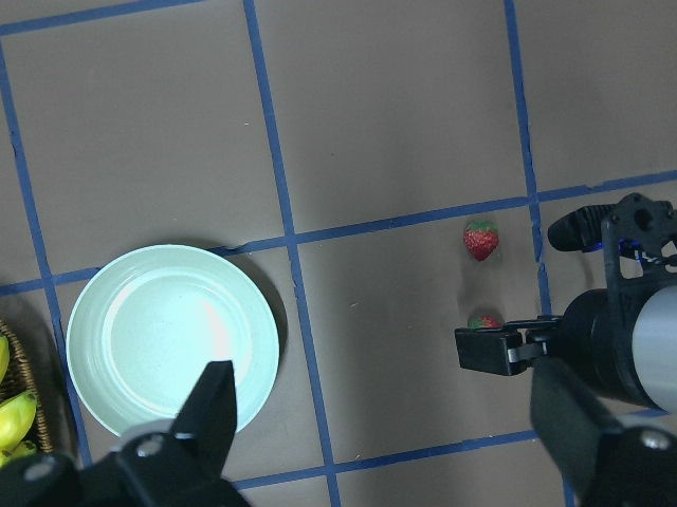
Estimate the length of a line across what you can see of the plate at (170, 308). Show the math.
Physical size ~ 18.6 cm
Edge pixels: (67, 342), (276, 335)
Size in pixels = sqrt((276 - 67)**2 + (342 - 335)**2) = 209 px
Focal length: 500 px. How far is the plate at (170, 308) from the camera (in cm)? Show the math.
Depth = focal length * physical size / size in pixels = 500 * 18.6 / 209 = 44.5 cm
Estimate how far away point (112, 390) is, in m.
0.459
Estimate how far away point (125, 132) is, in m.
0.451
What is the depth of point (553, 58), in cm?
45.5
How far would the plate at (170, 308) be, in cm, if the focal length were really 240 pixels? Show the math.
Depth = focal length * physical size / size in pixels = 240 * 18.6 / 209 = 21.4 cm
